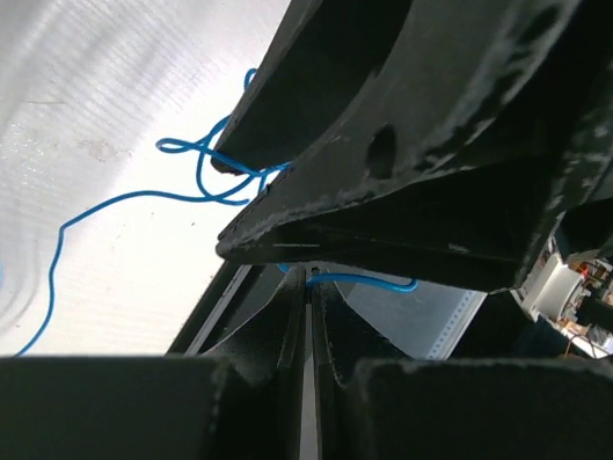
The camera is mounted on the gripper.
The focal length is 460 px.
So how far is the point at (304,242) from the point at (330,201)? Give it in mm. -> Around 36 millimeters, point to point.
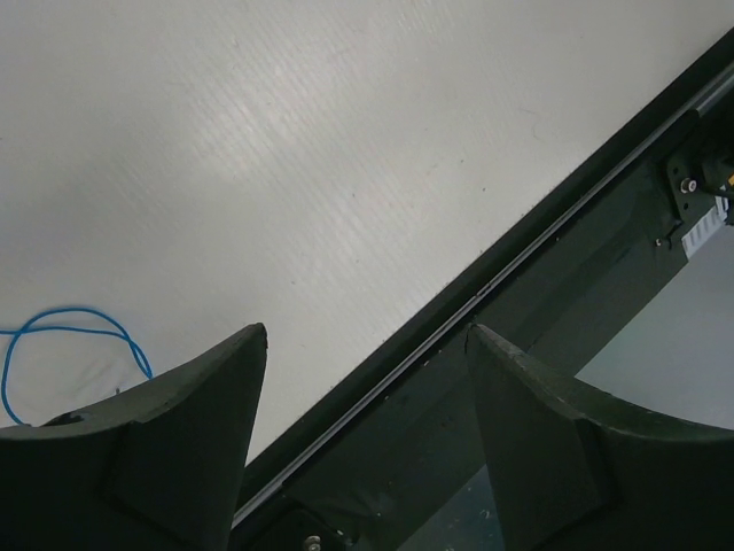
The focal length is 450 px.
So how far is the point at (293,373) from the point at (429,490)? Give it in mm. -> Around 169 millimeters, point to point.
